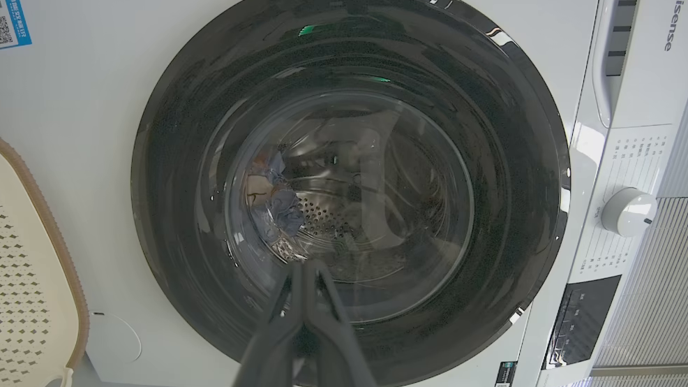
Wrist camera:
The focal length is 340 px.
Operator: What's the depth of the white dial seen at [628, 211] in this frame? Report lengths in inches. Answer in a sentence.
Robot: The depth of the white dial seen at [628, 211] is 13.4 in.
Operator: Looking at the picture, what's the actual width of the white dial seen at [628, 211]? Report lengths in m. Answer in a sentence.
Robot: The physical width of the white dial seen at [628, 211] comes out to 0.047 m.
